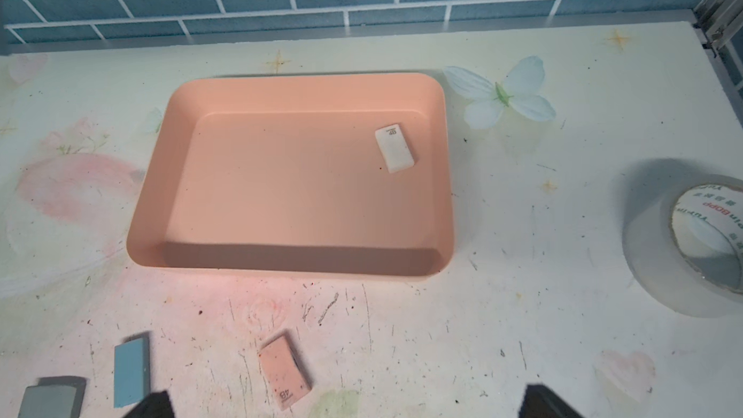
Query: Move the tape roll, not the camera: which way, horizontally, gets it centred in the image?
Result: left
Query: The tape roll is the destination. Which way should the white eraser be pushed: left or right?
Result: right
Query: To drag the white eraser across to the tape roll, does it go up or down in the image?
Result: down
